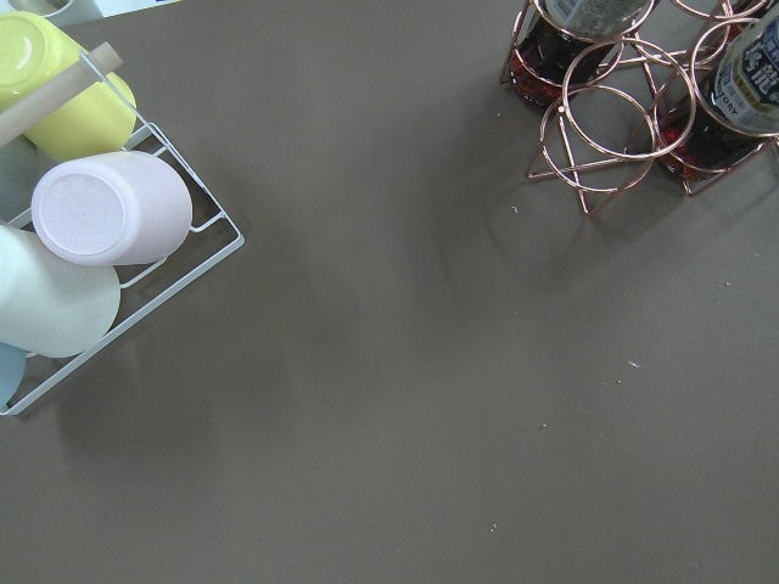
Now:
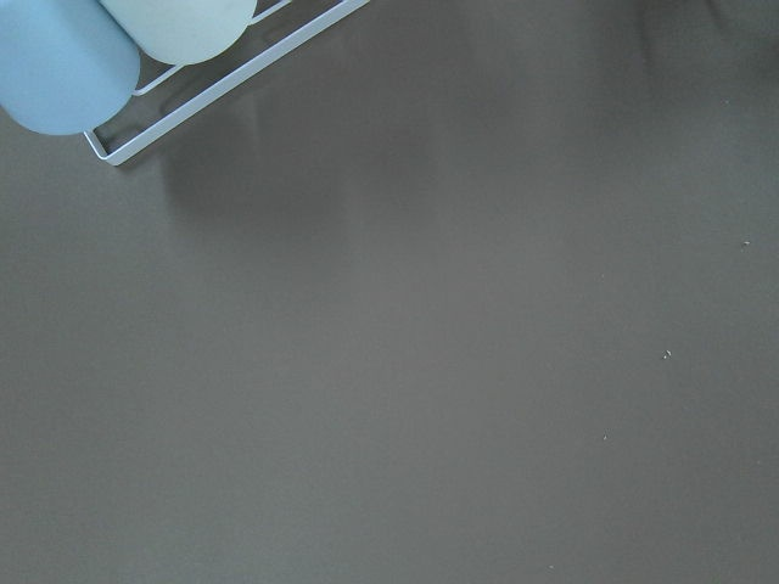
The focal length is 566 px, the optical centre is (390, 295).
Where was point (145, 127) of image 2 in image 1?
[41, 379]
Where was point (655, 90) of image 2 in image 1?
[459, 308]
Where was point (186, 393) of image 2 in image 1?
out of view
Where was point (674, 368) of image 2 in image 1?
[501, 537]
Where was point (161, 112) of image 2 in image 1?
[54, 363]
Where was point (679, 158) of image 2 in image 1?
[484, 361]
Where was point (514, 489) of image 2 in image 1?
out of view
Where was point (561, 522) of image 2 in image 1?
out of view
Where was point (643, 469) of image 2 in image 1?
out of view
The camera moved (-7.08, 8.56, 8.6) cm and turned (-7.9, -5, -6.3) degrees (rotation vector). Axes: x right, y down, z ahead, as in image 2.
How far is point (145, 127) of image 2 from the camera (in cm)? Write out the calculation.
Same point in image 1: (41, 379)
Lens distortion: small
Corrected for the turn = (41, 379) rotated by (7.9, 5, 6.3) degrees = (105, 264)
Disparity in y = 264 − 127 = 137 px
Pixels from centre = 264 − 295 = -31 px
Depth = (focal length × move down − pixels from centre × move ahead) / disparity = (566 × 8.56 − (-31) × 8.6) / 137 = (4844.96 − (-266.6)) / 137 = 5111.56 / 137 = 37.3 cm
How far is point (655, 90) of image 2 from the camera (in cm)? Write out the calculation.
Same point in image 1: (459, 308)
Lens distortion: small
Corrected for the turn = (459, 308) rotated by (7.9, 5, 6.3) degrees = (513, 240)
Disparity in y = 240 − 90 = 150 px
Pixels from centre = 240 − 295 = -55 px
Depth = (focal length × move down − pixels from centre × move ahead) / disparity = (566 × 8.56 − (-55) × 8.6) / 150 = (4844.96 − (-473)) / 150 = 5317.96 / 150 = 35.5 cm
